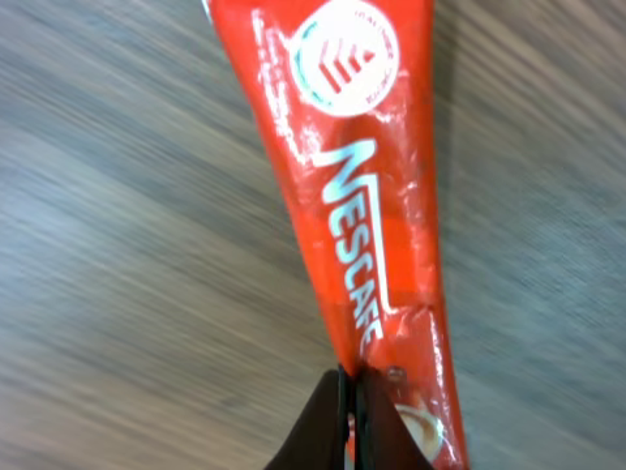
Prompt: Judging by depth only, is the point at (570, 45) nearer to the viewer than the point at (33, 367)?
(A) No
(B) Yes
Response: B

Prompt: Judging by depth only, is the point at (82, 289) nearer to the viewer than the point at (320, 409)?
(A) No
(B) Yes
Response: A

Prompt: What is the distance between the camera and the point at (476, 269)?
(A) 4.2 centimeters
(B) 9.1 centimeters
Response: B

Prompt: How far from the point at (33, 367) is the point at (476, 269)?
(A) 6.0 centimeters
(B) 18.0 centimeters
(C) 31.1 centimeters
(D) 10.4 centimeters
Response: D

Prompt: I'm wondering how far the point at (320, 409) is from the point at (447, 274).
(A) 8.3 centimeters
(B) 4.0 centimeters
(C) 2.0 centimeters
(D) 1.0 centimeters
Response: B

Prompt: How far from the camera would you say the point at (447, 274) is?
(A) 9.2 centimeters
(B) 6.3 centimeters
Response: A

